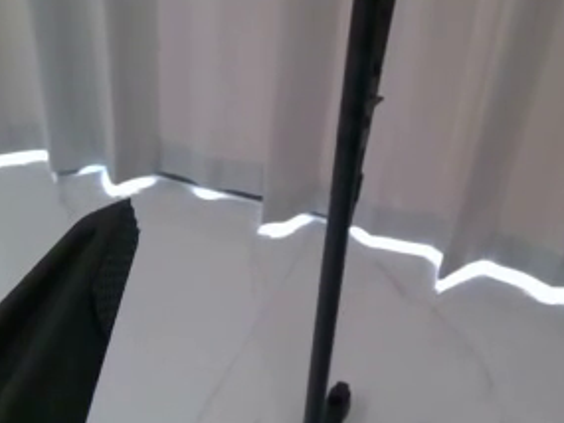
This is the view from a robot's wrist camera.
- Estimate the distance between the camera and pixel (400, 172).
- Depth: 1.31m.
- What's the depth of pixel (436, 410) in this frame?
- Close to 1.04m.
- In the actual world, pixel (436, 410) is how far from pixel (305, 250)?
- 0.45m or so.
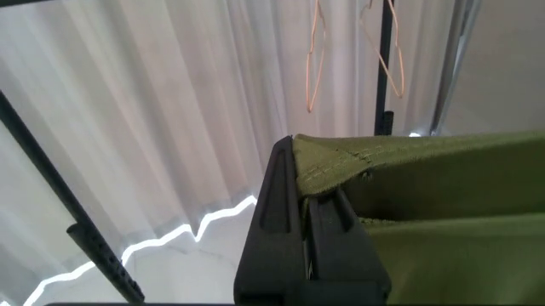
- Estimate the distance between the camera and pixel (205, 214).
- Depth: 1.41m.
- What's the depth of pixel (225, 22) in this frame?
- Close to 1.03m.
- In the actual world, pixel (209, 225) is how far from pixel (224, 32)?
- 0.92m or so.
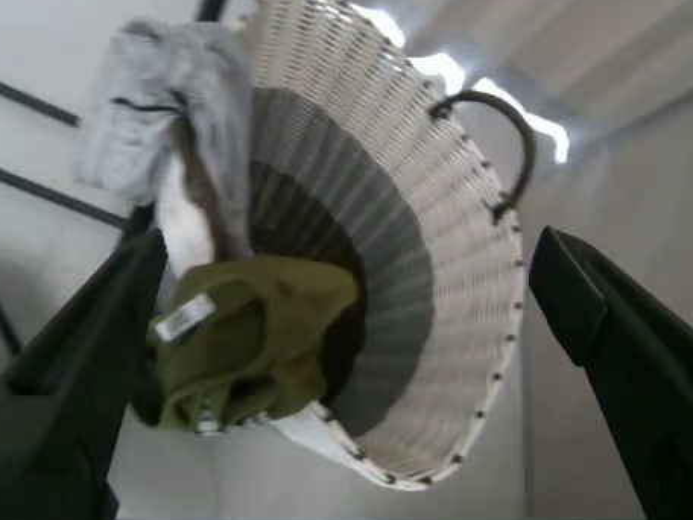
- Estimate the distance between the camera and pixel (29, 239).
- Depth: 0.71m.
- What's the depth of pixel (596, 123) in this frame?
- Close to 1.30m.
- In the actual world, pixel (596, 123) is how far from pixel (385, 84)?
- 0.94m or so.
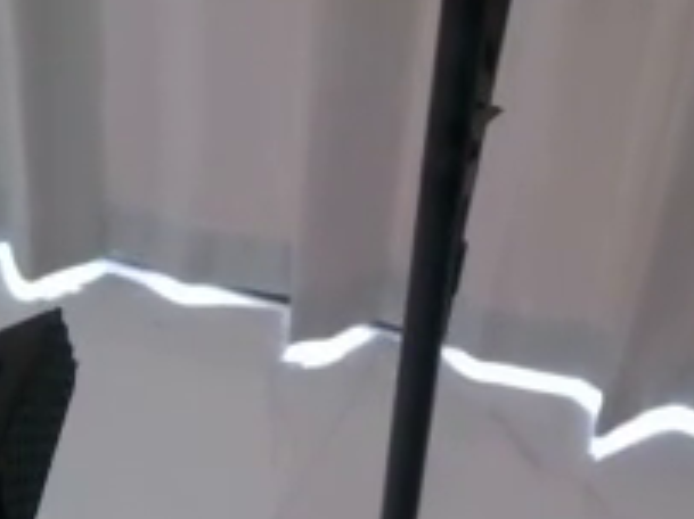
- Estimate the distance between the camera and pixel (333, 503).
- Depth: 1.18m.
- What's the depth of pixel (565, 493) in this frame?
- Close to 1.22m.
- In the actual world, pixel (565, 493) is how far from pixel (83, 155)?
- 0.73m or so.
